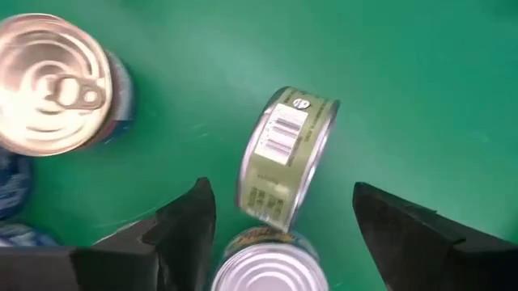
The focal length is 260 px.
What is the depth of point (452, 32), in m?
0.206
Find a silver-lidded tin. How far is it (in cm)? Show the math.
Pixel: (266, 265)
Endpoints: (223, 259), (316, 259)
Apparent size = 316 - 223 = 93 px
True size ≈ 6.1 cm
Depth = focal length × true size / apparent size = 260 × 6.1 / 93 = 17.1 cm
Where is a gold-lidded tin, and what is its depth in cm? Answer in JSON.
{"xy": [53, 84], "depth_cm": 15.6}
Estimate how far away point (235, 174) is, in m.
0.202
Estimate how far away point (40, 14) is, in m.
0.153
